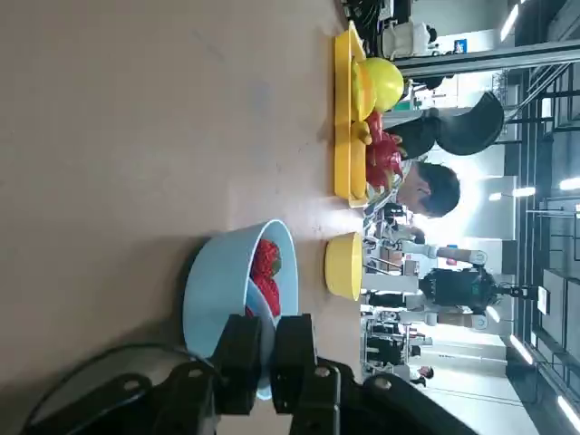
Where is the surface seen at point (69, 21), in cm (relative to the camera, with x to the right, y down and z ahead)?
(-9.5, -8.5, 14.8)

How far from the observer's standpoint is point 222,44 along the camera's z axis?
0.868 feet

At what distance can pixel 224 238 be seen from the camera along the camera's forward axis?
0.745 ft

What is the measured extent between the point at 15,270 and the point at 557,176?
26.354ft

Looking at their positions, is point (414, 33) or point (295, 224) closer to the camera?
point (295, 224)

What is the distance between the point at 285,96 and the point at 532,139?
7.557 metres

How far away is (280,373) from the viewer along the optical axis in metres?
0.114

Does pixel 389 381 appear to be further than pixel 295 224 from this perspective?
No

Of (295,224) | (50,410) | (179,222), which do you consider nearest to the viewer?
(50,410)

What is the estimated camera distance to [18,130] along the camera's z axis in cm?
12.9

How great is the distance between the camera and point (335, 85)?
0.626m

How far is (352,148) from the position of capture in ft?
2.140

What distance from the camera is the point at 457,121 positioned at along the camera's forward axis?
3.457 ft

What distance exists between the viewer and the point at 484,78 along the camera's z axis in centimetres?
611.6

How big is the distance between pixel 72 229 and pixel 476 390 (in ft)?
24.900

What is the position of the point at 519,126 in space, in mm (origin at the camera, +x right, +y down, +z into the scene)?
(4208, -1759, 6442)

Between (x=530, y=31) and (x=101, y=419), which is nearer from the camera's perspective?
(x=101, y=419)

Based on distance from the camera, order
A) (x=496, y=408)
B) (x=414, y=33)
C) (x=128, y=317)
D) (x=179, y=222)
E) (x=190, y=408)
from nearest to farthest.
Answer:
(x=190, y=408) → (x=128, y=317) → (x=179, y=222) → (x=414, y=33) → (x=496, y=408)

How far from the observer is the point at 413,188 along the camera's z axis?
1269 mm

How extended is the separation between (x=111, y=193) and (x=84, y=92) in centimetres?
4.6

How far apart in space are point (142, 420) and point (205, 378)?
0.063 feet

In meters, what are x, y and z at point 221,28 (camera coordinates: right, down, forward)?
(-0.054, -0.146, 0.263)

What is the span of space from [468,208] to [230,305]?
7.443 metres
